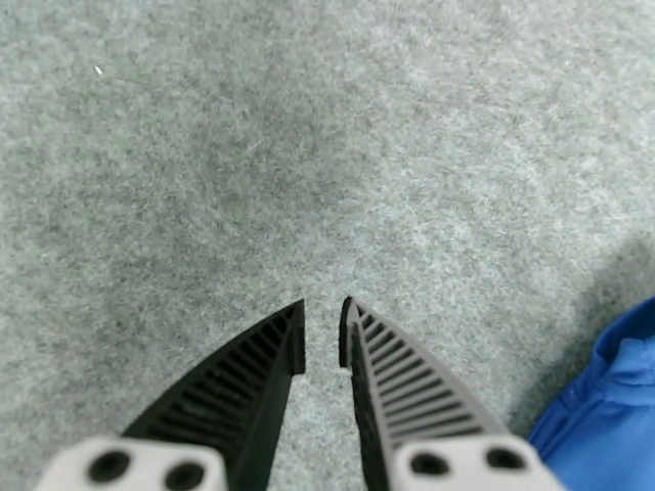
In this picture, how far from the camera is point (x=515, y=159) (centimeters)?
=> 20.7 cm.
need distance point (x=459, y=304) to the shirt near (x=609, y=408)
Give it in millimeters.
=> 63 mm.
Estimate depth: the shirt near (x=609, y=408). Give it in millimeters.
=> 166 mm.
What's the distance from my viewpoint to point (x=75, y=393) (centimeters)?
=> 16.3 cm.
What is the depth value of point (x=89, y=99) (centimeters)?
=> 18.6 cm.
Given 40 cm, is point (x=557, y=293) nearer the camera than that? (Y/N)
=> Y.
